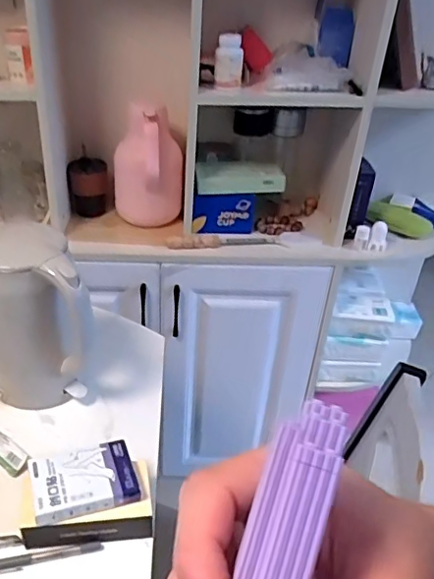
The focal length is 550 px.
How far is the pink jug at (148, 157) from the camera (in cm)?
117.2
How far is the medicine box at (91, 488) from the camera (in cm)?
64.5
